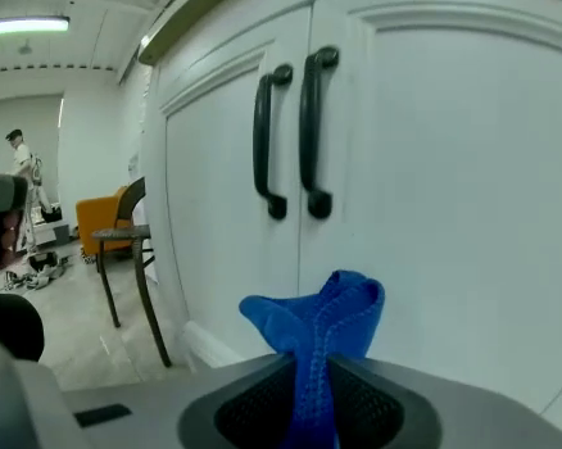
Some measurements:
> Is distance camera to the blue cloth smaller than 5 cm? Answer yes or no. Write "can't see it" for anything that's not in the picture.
no
